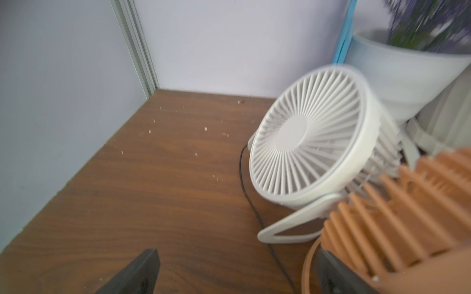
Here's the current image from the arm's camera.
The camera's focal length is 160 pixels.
<question>Determine the left-right offset of the white fan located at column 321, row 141 from the fingertips. Roughly is fine.</question>
<answer>Right: 73 mm.</answer>
<question>For alignment with the white fan, how much vertical motion in the tool frame does the gripper need? Roughly is fine.</question>
<answer>Up: 36 mm.</answer>
<question>Along the approach direction, how far must the gripper still advance to reach the white fan? Roughly is fine.</question>
<answer>69 mm.</answer>
